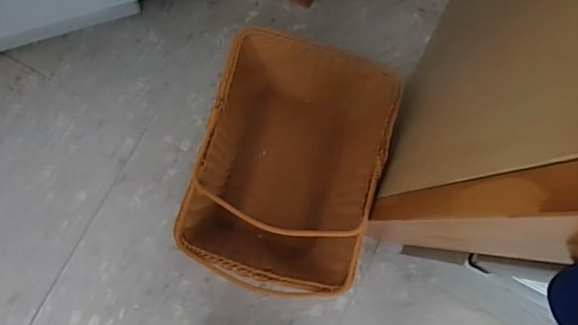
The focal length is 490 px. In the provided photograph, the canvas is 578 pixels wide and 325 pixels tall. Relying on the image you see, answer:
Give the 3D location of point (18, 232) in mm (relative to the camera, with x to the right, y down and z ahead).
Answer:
(-591, 154, 1077)

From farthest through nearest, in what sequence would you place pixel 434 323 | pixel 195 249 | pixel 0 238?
pixel 434 323 > pixel 0 238 > pixel 195 249

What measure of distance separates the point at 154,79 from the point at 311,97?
1.220 ft

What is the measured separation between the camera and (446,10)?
1.226 meters

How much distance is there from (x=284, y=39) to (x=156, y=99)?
367 mm

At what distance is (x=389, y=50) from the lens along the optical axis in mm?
1227

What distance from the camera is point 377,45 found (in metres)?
1.233

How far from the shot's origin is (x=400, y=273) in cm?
117.3

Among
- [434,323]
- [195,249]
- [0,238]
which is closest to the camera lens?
[195,249]

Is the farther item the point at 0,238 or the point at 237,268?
the point at 0,238

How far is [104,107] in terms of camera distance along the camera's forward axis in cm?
113.3

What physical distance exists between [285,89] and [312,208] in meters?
0.286

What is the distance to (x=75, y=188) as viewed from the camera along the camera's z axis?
1.108 m

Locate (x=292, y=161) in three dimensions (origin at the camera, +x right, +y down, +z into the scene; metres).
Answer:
(0.008, -0.003, 1.155)

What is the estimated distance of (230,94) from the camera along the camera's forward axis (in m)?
0.968

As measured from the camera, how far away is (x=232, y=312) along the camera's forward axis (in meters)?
1.116

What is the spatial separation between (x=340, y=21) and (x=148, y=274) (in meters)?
0.762

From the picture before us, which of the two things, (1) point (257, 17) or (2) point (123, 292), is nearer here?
(2) point (123, 292)

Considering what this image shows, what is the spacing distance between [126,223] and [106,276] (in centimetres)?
12.2

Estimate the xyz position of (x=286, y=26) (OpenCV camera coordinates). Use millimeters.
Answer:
(-7, -341, 1237)

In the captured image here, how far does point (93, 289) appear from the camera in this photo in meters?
1.094

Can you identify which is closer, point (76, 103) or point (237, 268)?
point (237, 268)

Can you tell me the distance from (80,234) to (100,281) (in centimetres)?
11.4
